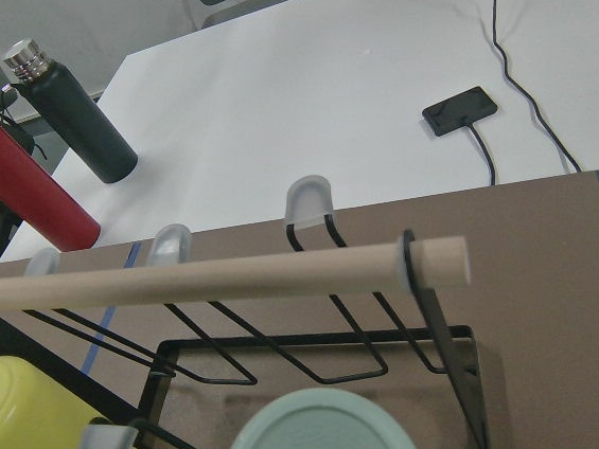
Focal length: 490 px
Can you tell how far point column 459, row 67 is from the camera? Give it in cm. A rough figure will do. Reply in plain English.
66 cm.
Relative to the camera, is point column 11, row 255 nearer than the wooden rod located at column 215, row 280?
Nope.
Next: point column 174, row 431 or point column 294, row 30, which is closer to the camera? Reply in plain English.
Point column 174, row 431 is nearer the lens.
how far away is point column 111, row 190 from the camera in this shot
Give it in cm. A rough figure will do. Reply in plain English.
The camera is 78 cm from point column 111, row 190.
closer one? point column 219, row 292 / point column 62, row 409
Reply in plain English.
Point column 219, row 292 is the nearer one.
